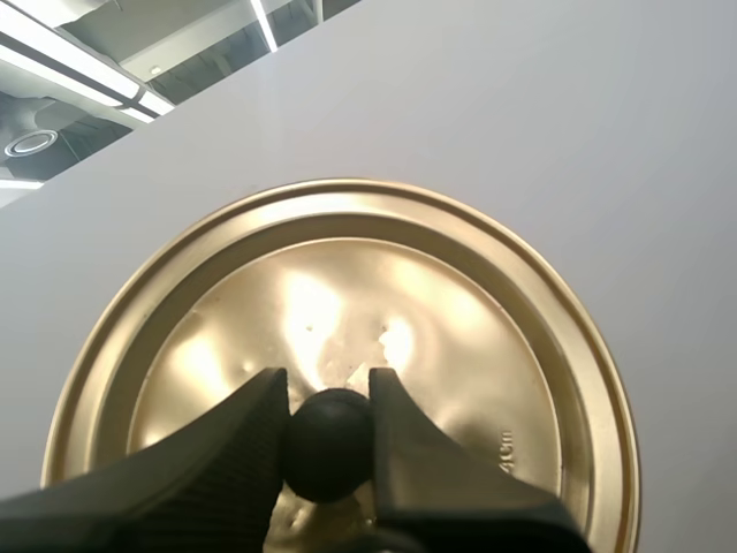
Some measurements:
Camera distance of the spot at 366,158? 24 cm
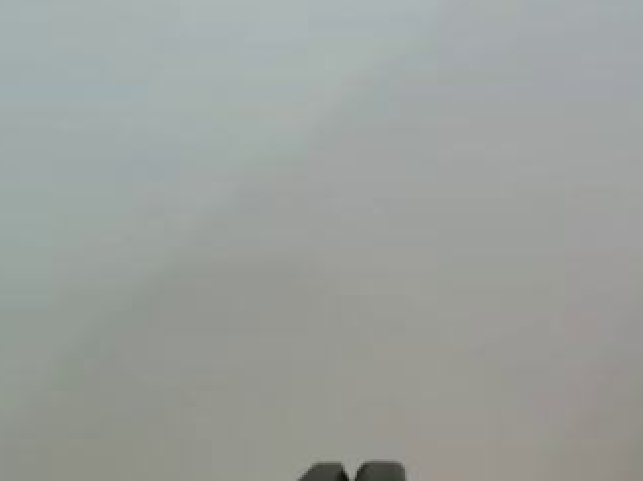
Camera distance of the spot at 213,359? 54 cm
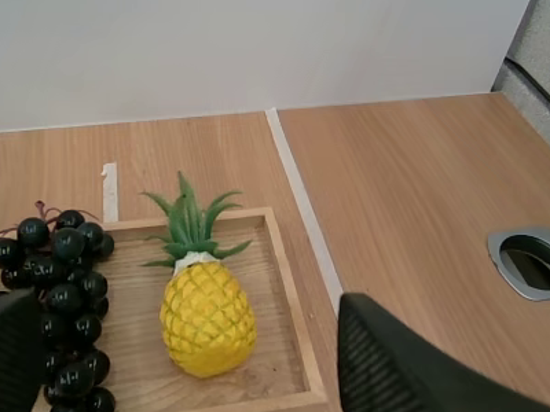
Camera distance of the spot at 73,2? 42 cm
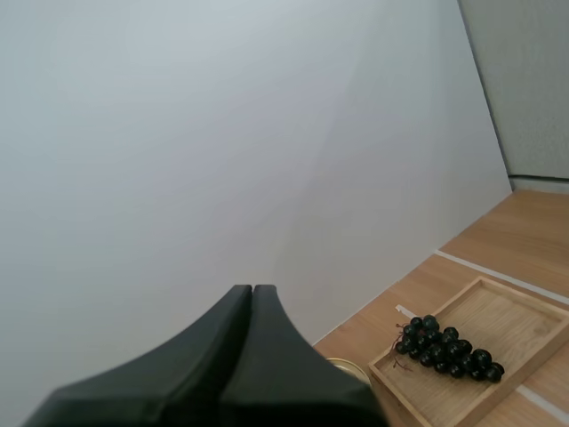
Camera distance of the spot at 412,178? 71 cm
